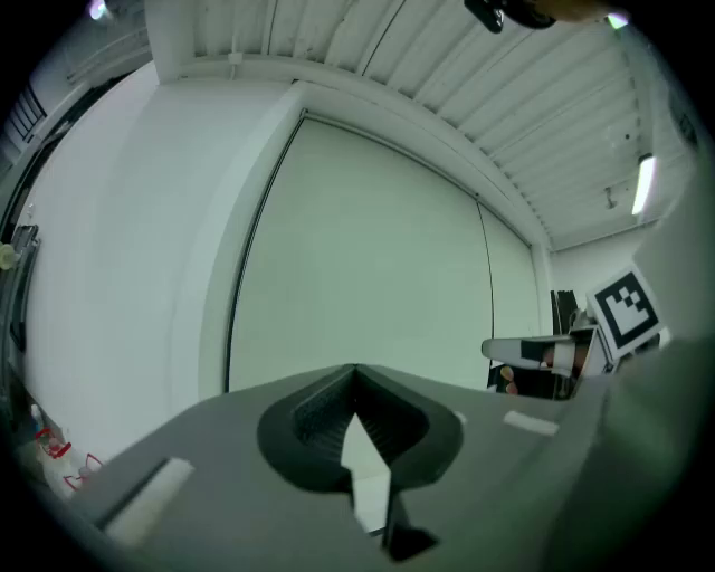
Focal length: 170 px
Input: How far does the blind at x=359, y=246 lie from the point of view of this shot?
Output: approximately 28.9 inches
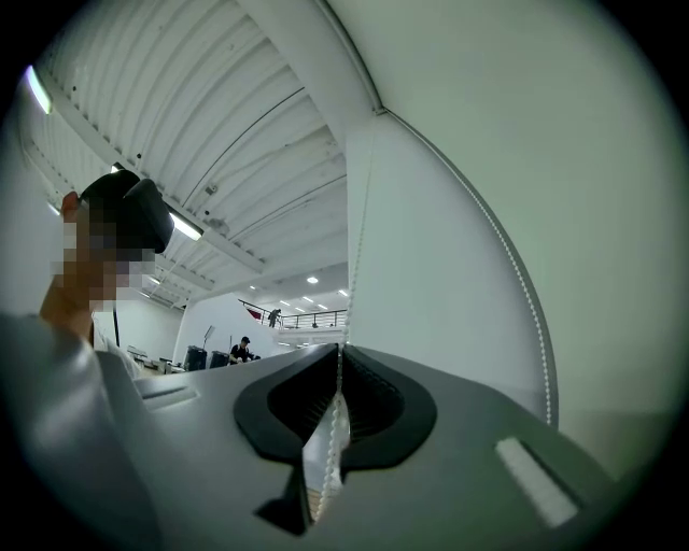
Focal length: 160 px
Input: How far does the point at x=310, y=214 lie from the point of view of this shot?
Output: approximately 57.8 inches
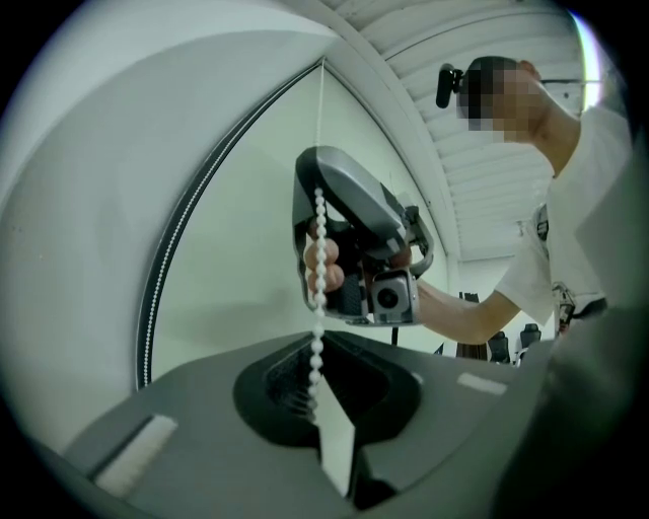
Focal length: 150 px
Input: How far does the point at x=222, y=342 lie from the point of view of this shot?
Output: approximately 7.4 inches
